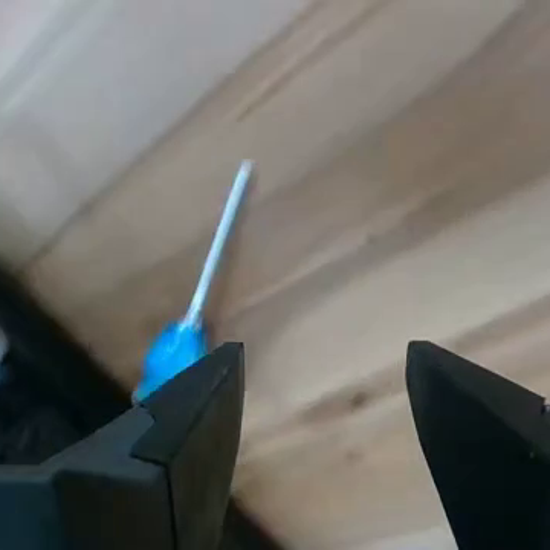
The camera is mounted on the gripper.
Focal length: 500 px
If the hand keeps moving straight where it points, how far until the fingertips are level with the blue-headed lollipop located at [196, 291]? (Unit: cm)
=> 5.2 centimeters
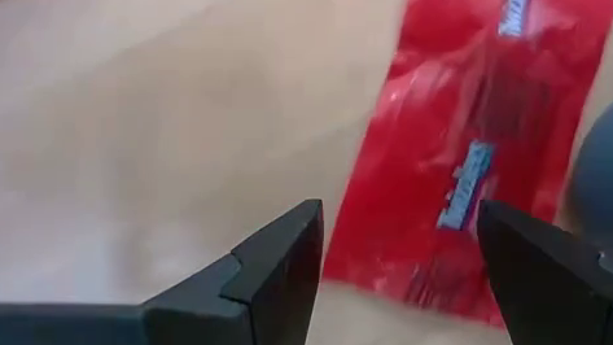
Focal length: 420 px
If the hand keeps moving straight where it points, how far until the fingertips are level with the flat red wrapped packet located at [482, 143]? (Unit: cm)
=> 2.4 centimeters
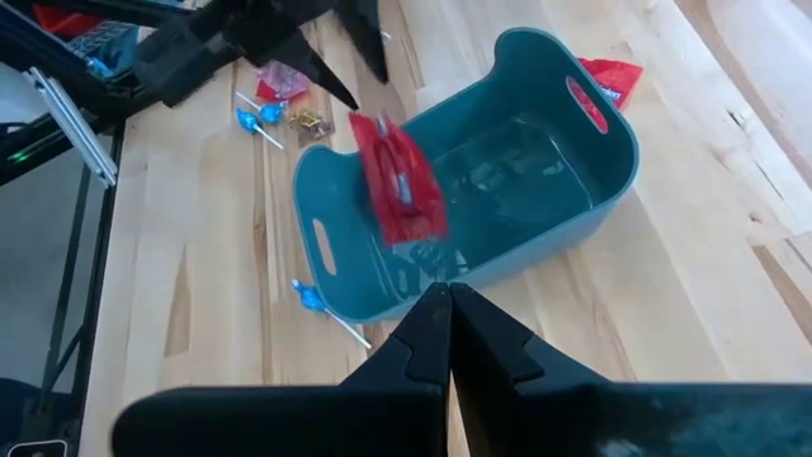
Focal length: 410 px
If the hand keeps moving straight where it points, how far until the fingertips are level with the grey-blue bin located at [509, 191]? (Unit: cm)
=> 21.1 centimeters
